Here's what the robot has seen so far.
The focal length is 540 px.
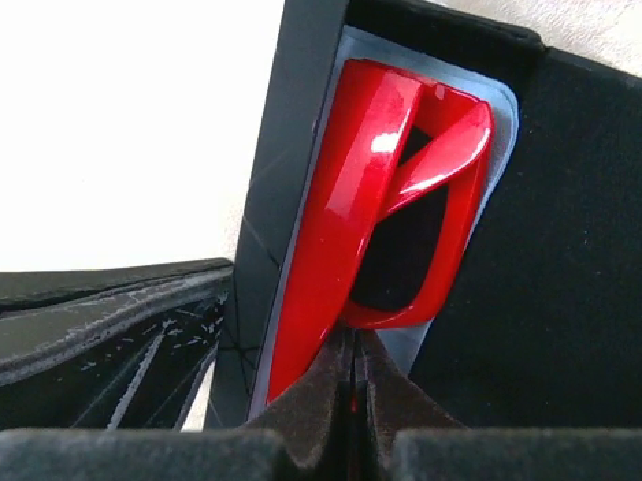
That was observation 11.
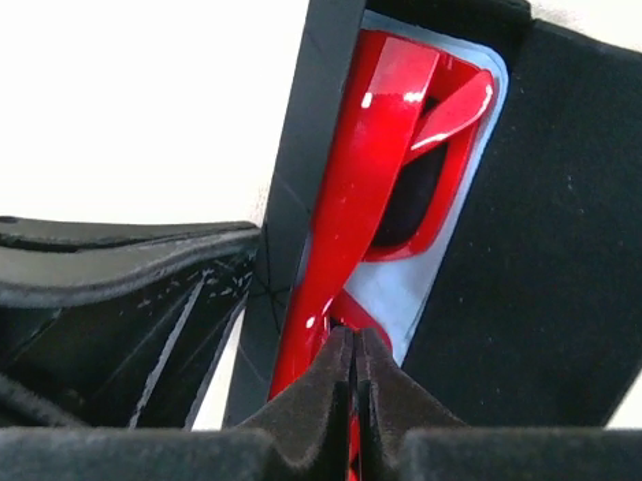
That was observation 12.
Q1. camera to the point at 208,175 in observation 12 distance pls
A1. 0.189 metres.

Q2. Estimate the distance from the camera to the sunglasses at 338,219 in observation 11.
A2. 0.117 metres.

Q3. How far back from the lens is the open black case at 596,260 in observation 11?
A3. 0.120 metres.

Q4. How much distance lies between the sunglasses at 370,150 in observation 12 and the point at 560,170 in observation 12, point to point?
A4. 0.051 metres.

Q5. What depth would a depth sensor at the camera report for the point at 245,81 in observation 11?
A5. 0.152 metres.

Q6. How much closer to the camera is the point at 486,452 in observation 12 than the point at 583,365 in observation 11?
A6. 0.093 metres.

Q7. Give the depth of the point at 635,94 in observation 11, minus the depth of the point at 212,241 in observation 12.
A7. -0.042 metres.

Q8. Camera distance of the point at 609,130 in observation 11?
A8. 0.113 metres.

